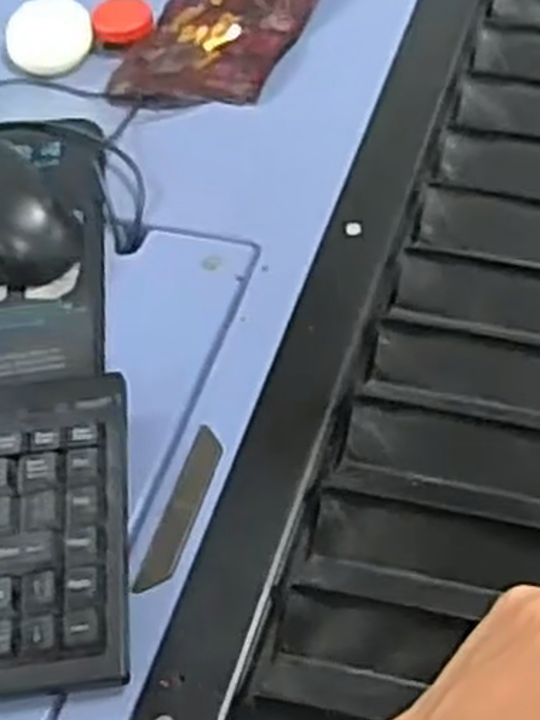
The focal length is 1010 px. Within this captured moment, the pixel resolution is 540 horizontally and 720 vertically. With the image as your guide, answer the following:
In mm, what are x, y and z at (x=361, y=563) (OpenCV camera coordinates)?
(40, 90, 441)

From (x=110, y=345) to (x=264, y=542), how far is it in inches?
5.41

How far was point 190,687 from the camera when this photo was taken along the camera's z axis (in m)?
0.40

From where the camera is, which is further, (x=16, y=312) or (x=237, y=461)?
(x=16, y=312)

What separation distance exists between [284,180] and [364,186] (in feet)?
0.15

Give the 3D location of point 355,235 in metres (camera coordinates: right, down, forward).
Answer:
(0.047, -0.065, 0.554)

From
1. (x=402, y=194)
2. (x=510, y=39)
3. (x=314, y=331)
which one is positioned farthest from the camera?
(x=510, y=39)

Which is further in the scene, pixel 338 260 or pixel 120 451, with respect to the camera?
pixel 338 260

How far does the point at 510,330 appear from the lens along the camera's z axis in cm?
51.4

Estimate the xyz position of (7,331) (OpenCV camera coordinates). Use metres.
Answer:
(-0.130, -0.012, 0.538)

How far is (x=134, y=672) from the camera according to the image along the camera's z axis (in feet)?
1.33

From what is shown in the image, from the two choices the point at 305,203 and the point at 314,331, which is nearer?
the point at 314,331

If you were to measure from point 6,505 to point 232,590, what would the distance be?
10.2 centimetres

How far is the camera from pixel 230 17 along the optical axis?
2.199 feet

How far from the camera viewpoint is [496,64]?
2.080 feet

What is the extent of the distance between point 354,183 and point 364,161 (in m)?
0.02

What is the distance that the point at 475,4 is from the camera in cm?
66.8

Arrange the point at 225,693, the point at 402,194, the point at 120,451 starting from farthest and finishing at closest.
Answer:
the point at 402,194
the point at 120,451
the point at 225,693

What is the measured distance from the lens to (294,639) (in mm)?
418

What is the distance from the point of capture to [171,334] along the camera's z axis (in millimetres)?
523

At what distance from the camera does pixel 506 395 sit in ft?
1.66

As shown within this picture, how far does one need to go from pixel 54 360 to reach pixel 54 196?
109 mm

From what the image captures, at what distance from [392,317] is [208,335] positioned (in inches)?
3.66
